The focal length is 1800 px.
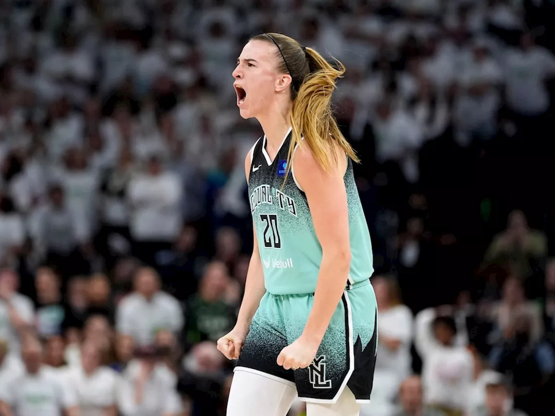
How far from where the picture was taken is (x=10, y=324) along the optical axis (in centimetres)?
2074

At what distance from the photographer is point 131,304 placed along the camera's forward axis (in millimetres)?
20830

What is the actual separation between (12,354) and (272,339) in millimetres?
12967

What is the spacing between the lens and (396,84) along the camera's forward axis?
26.7 meters

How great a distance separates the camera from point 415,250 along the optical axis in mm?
22123

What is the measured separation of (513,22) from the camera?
94.2 ft

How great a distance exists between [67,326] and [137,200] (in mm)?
3951

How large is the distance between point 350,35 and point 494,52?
2.62m

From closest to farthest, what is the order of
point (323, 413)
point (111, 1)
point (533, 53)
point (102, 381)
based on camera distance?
1. point (323, 413)
2. point (102, 381)
3. point (533, 53)
4. point (111, 1)

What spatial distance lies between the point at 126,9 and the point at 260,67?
24207 mm

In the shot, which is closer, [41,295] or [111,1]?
[41,295]

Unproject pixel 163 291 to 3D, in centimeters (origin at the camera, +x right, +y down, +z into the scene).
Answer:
(-138, 101, 2178)

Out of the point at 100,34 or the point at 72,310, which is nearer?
the point at 72,310

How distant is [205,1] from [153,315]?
11678mm

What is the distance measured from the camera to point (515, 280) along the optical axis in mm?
20247

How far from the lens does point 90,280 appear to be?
21503mm

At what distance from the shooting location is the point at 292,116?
301 inches

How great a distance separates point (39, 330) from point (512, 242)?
5896 mm

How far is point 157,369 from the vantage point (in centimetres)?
1908

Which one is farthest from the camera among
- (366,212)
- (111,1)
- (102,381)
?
(111,1)

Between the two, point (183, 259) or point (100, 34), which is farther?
point (100, 34)

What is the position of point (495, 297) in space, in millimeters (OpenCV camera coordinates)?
(2521, 1040, 20794)

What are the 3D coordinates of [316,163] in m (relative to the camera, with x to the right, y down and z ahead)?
(0.16, -0.18, 7.31)
